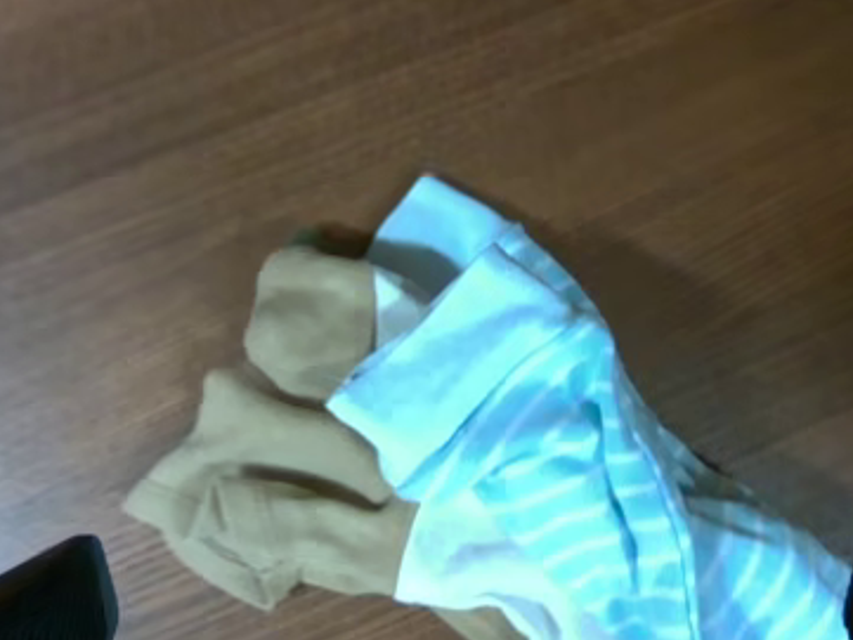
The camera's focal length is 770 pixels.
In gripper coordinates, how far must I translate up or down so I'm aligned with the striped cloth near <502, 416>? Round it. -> Down 5cm
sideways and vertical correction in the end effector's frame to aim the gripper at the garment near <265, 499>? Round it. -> Left 7cm, down 8cm
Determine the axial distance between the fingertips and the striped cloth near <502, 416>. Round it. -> 11cm
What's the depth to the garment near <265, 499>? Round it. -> 23cm
